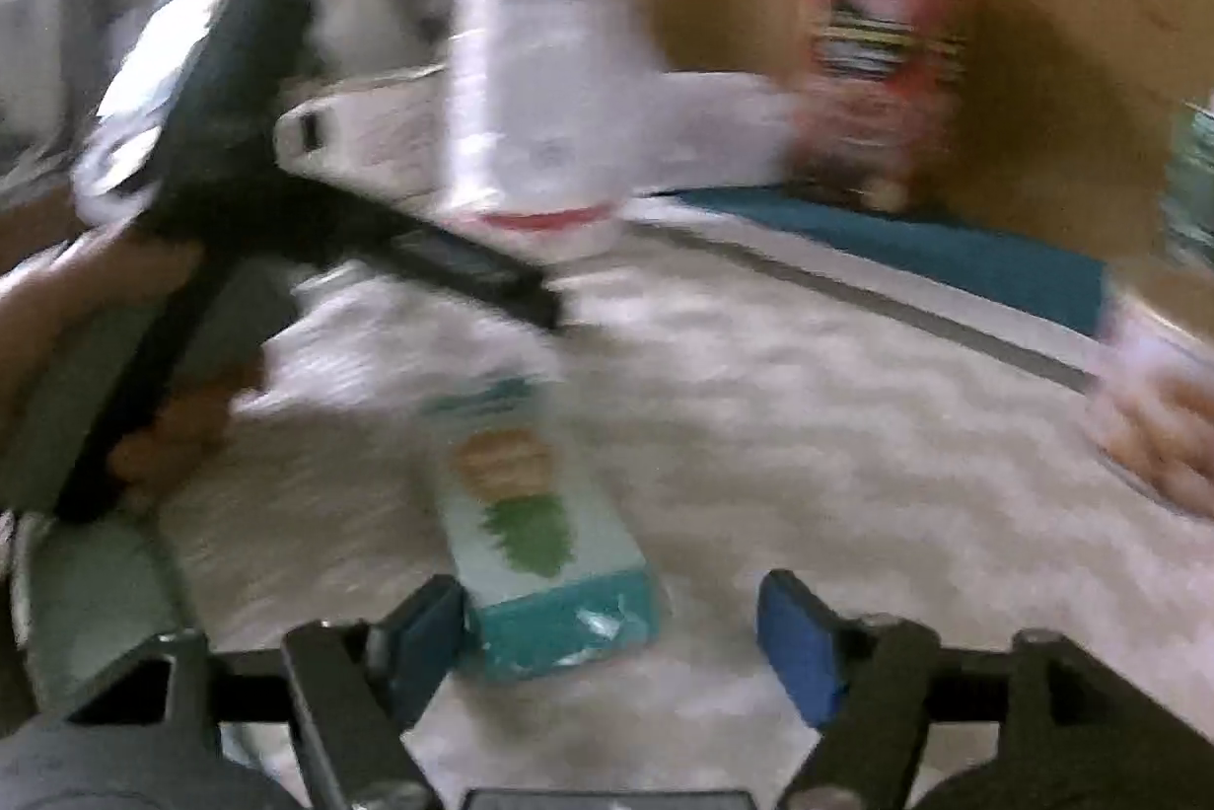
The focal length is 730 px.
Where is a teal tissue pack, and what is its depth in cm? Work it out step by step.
Location: (553, 571)
Endpoints: (449, 540), (613, 507)
Size in the image = sqrt((613 - 449)^2 + (540 - 507)^2) = 167 px
True size ≈ 3.7 cm
Depth = focal length * true size / size in the image = 730 * 3.7 / 167 = 16.2 cm
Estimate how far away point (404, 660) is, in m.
0.09
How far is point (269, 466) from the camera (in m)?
0.22
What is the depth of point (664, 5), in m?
0.60
